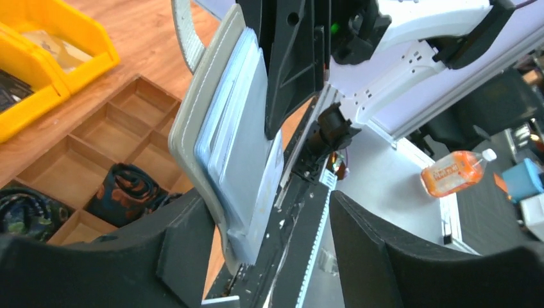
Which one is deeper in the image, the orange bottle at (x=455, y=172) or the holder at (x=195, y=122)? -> The orange bottle
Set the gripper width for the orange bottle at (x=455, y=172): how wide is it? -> 10.8 cm
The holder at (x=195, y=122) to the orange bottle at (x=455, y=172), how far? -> 87.5 cm
